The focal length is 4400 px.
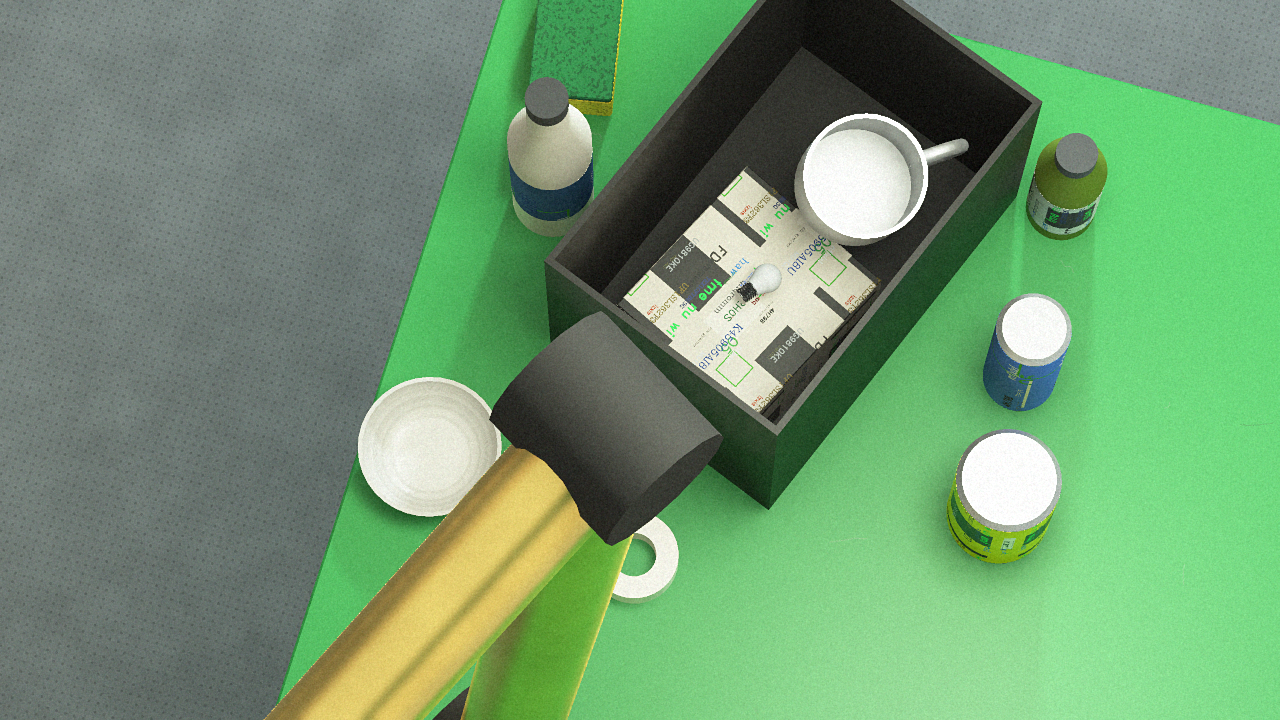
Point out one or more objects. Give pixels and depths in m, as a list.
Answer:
- can (1003,496): 3.066 m
- mug (865,178): 3.138 m

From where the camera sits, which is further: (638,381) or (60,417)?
(60,417)

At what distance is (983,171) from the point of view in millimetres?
3012

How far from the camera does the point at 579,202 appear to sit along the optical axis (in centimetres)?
317.4

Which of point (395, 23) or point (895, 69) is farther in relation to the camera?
point (395, 23)

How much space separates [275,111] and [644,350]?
1.108 meters

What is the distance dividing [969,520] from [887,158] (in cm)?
26.8

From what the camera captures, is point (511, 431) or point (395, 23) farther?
point (395, 23)

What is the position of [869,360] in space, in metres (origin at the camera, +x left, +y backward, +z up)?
(-0.163, -3.121, 0.000)

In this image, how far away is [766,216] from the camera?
3.145 m

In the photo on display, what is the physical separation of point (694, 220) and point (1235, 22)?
1.005 metres

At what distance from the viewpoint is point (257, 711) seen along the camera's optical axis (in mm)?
3903

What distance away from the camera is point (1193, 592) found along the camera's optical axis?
3.160 m

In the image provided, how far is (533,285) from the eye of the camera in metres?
3.220

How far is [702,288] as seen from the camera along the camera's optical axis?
3.132m

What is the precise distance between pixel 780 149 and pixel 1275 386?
1.316ft

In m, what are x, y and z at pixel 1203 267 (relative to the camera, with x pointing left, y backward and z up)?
(-0.413, -3.223, 0.068)

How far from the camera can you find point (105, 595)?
12.895 ft
